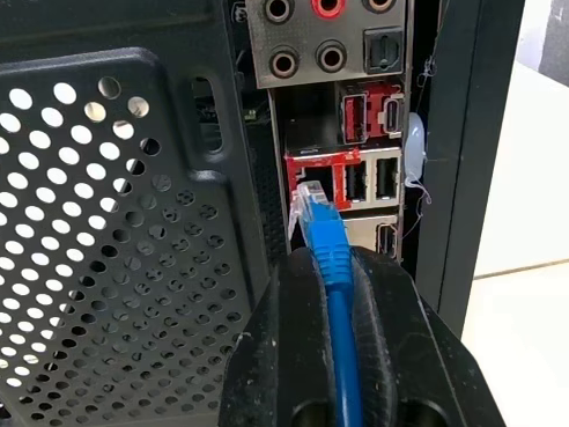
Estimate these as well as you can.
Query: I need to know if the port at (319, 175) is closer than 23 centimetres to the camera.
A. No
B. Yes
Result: B.
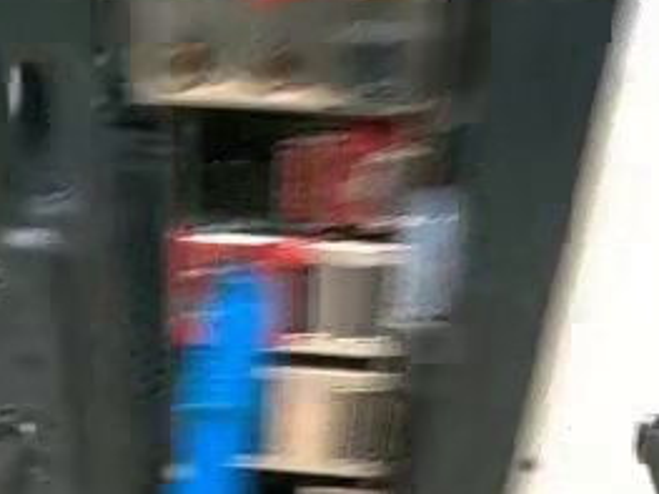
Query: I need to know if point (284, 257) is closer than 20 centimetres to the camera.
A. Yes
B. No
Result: A.
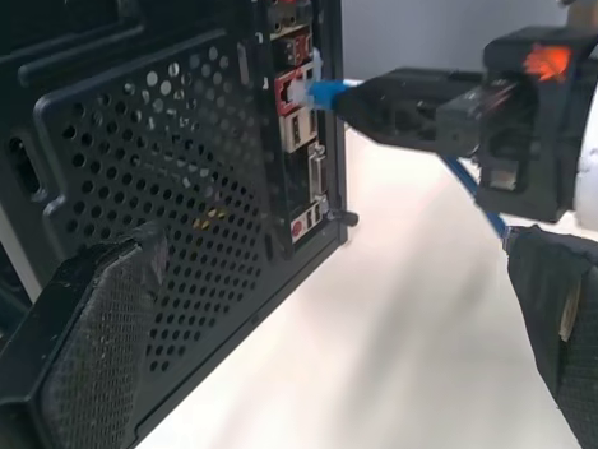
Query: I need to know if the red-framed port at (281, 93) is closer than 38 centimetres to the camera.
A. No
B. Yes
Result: B.
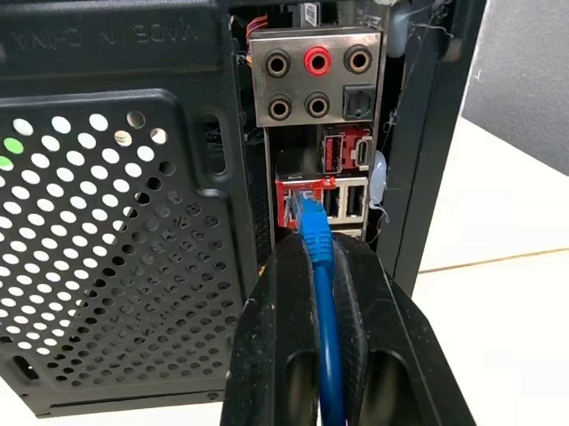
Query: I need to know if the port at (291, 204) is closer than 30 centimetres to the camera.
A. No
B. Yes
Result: B.
